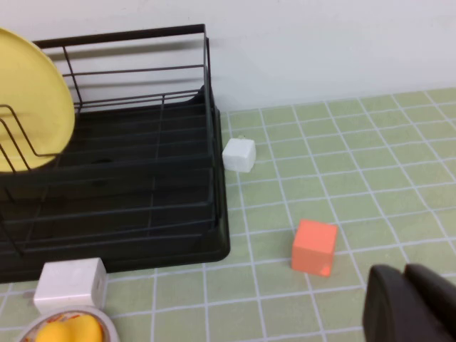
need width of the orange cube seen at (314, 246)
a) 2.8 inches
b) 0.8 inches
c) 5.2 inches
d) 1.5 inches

d)

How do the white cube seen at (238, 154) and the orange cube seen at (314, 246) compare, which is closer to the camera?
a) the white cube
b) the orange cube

b)

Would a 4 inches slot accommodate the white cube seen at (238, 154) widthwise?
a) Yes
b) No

a)

